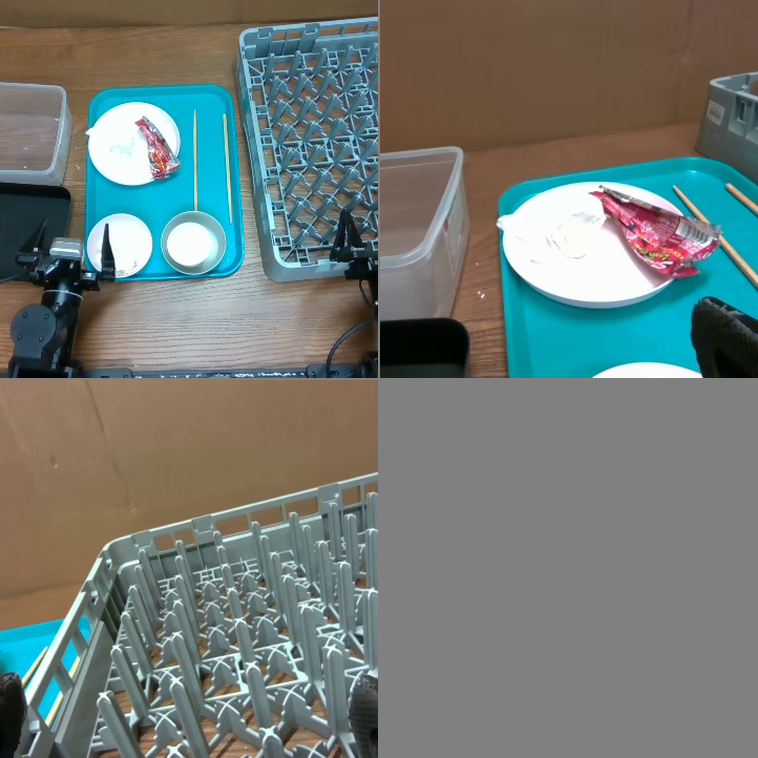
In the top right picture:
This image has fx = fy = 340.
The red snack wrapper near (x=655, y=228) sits 25.6 cm from the gripper's fingertips.
